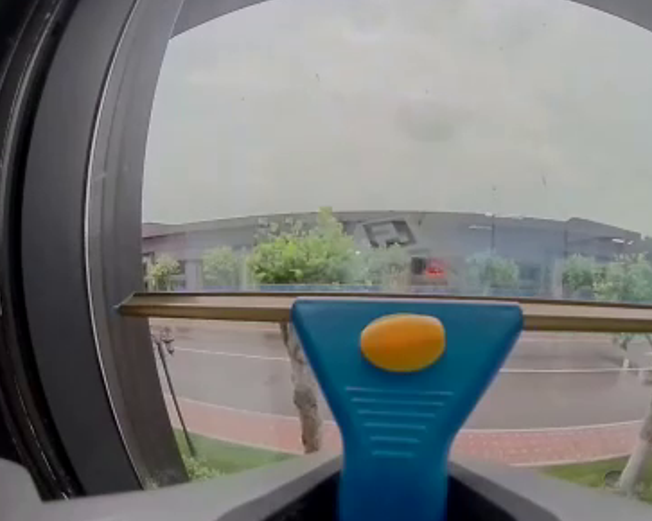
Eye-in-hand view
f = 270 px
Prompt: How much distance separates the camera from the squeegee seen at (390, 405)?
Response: 7.0 cm

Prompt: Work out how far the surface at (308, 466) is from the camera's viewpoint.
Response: 7.1 cm

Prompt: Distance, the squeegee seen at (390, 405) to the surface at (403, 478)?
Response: 2.2 cm

